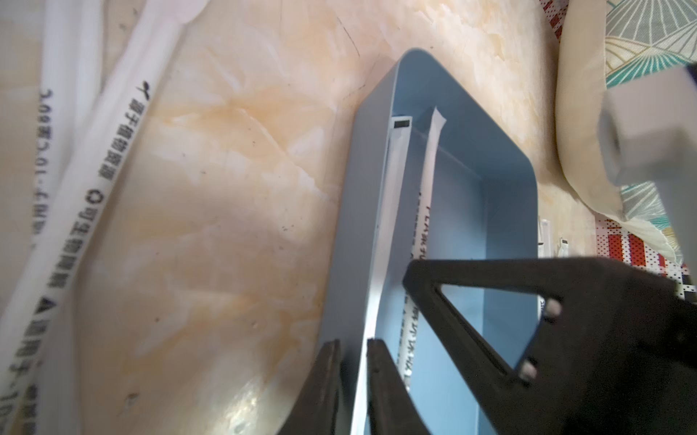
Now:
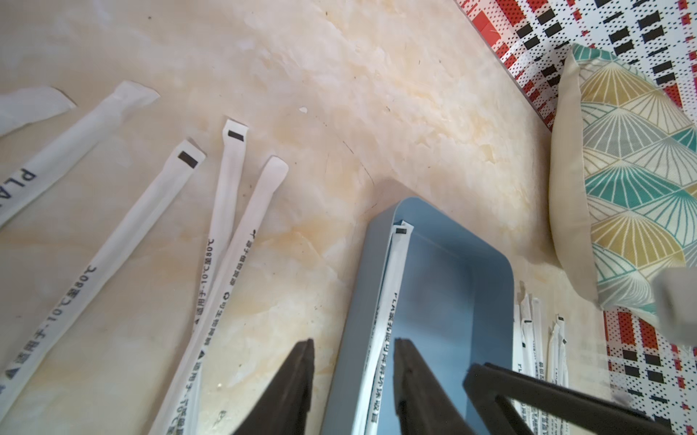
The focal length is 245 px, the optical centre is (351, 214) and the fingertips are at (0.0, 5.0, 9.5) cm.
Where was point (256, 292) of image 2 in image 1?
[174, 201]
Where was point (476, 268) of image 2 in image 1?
[490, 186]
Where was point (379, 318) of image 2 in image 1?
[378, 243]
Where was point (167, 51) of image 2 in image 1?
out of view
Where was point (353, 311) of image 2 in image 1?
[342, 233]
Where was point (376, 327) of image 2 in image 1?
[375, 255]
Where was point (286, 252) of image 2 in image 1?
[222, 140]
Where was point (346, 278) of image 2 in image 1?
[328, 187]
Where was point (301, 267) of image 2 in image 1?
[252, 165]
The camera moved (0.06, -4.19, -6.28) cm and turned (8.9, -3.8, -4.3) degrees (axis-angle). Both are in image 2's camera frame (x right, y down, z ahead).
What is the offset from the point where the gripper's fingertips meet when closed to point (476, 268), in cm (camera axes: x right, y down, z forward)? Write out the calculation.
Match in image 1: (490, 186)
Lens distortion: small, but non-square pixels can throw off triangulation
Depth ≈ 29.1 cm
Right of the camera ≈ 14.9 cm
Down from the camera ≈ 5.9 cm
Offset = (right, down, depth) - fingertips = (14.9, 5.9, 29.1) - (0.0, 5.0, 9.5) = (14.9, 0.9, 19.6) cm
Between the fingers? no
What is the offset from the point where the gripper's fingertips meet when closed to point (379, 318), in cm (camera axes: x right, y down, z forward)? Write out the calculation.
Match in image 1: (378, 243)
Lens distortion: small, but non-square pixels can throw off triangulation
Depth ≈ 19.7 cm
Right of the camera ≈ 2.3 cm
Down from the camera ≈ 7.8 cm
Offset = (right, down, depth) - fingertips = (2.3, 7.8, 19.7) - (0.0, 5.0, 9.5) = (2.3, 2.8, 10.2) cm
Between the fingers? no
